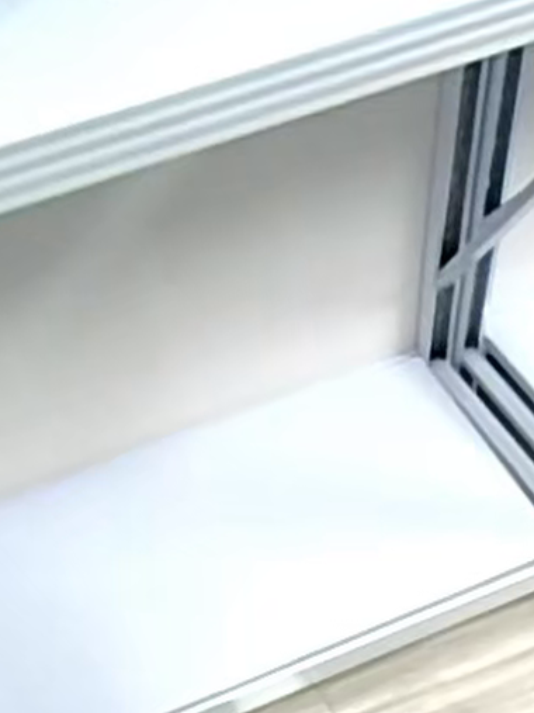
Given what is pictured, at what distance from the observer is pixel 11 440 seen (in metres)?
1.485

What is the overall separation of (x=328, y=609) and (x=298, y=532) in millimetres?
140

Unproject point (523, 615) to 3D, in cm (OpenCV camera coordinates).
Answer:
(34.4, 34.4, 147.5)

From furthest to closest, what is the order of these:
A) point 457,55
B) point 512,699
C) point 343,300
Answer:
point 343,300
point 512,699
point 457,55

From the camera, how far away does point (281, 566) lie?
163.6 cm

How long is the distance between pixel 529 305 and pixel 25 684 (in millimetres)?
896

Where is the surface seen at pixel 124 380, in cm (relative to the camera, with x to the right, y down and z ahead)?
(-18.8, 3.3, 148.7)

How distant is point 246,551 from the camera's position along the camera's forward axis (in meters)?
1.627

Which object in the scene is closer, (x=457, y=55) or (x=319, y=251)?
(x=457, y=55)

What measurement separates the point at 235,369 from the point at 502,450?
0.410m

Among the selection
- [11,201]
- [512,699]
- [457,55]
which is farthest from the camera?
[512,699]

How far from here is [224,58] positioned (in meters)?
1.297

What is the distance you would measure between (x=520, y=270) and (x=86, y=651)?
0.813 meters

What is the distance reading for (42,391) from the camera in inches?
56.57

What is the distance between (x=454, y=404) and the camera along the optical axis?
1.666 meters

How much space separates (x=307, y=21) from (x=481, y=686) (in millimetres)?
828

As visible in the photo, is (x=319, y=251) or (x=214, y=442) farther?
(x=214, y=442)

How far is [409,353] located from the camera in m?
1.677

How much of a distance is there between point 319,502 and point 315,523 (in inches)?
1.30

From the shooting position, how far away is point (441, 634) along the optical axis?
144.1 centimetres

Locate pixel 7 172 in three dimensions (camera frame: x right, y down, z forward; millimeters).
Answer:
(-167, -116, 748)

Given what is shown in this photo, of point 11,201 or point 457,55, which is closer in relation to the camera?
point 11,201

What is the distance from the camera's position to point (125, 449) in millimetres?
1584
